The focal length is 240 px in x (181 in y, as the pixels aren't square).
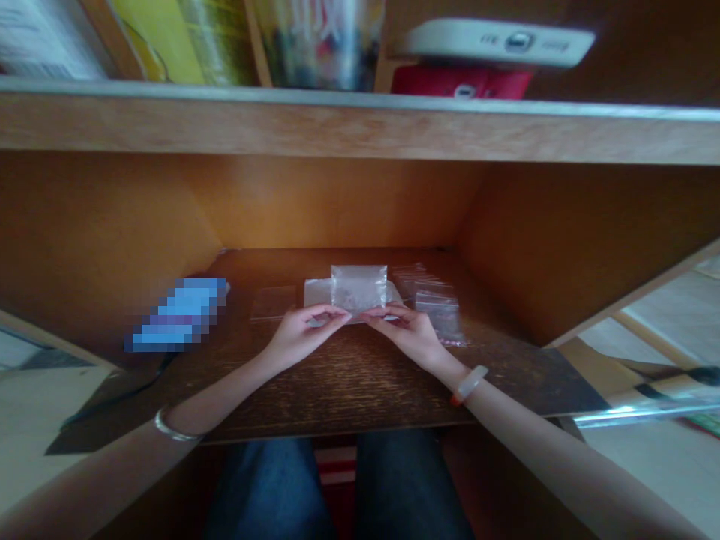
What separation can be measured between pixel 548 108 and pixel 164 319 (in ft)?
1.497

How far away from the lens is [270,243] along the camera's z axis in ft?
1.875

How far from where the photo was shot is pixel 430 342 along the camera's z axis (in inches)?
10.92

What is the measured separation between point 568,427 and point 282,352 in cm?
35.5

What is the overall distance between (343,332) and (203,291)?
236 mm

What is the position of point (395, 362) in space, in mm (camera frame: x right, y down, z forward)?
(48, 168, 325)

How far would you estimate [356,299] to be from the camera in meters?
0.426

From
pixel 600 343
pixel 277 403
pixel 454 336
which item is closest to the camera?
pixel 277 403

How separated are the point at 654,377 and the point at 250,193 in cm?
83.8

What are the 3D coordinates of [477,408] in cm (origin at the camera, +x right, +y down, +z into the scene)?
(12.2, 19.1, 24.7)

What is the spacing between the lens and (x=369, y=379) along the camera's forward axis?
0.302 metres

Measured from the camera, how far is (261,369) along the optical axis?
262 mm

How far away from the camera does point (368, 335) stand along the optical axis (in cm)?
35.7

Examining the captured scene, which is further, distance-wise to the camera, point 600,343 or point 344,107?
point 600,343

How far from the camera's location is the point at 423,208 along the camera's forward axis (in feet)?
1.715

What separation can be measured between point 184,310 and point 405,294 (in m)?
0.354

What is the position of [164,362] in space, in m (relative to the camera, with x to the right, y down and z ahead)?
(-0.246, 0.156, 0.298)

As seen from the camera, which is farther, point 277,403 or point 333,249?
point 333,249

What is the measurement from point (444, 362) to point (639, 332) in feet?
1.322

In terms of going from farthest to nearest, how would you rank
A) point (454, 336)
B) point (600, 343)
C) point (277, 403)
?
point (600, 343) > point (454, 336) > point (277, 403)

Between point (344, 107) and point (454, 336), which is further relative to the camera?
point (454, 336)

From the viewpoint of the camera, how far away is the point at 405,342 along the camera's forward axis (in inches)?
10.94

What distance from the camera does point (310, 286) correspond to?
45.8 cm
